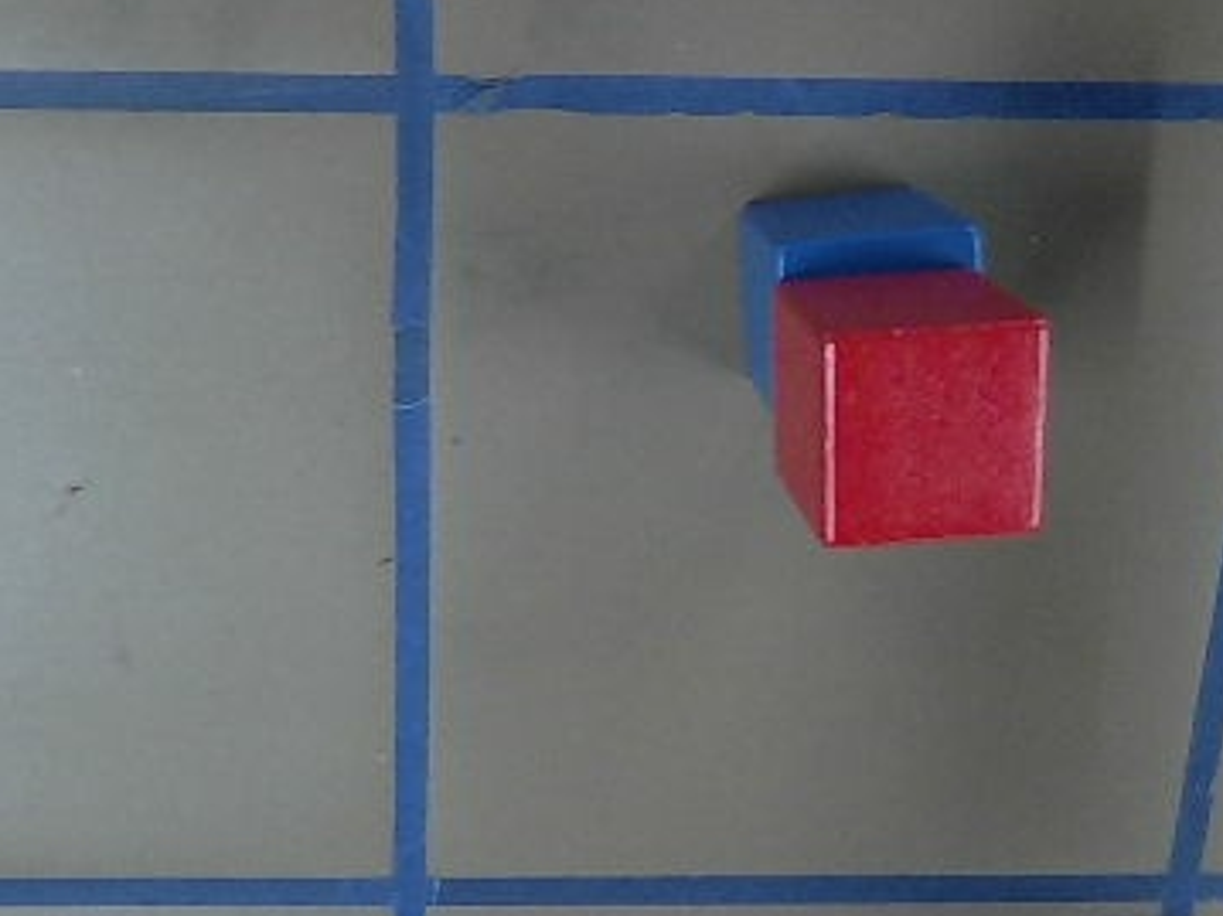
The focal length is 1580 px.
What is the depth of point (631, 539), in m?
0.449
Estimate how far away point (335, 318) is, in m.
0.427
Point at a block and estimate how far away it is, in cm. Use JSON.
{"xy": [907, 376], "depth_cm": 34.0}
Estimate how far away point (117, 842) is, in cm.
47.2
